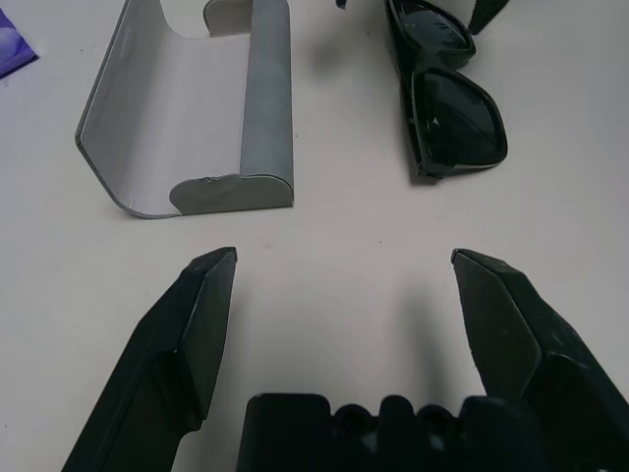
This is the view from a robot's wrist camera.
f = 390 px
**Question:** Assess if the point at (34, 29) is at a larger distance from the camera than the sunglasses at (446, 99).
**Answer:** yes

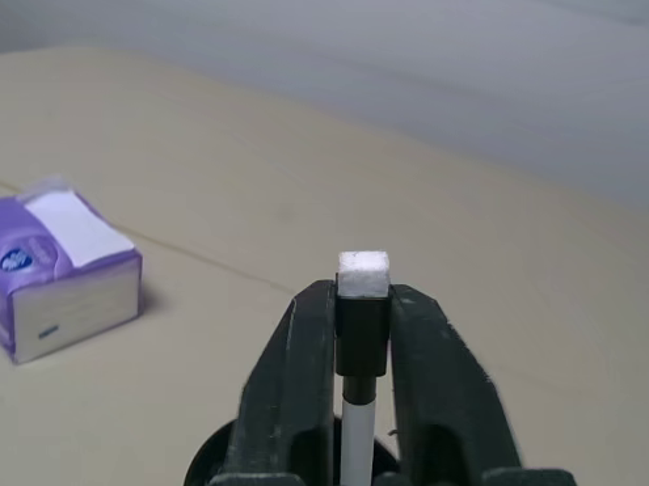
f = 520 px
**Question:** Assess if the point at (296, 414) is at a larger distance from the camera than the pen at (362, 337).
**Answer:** no

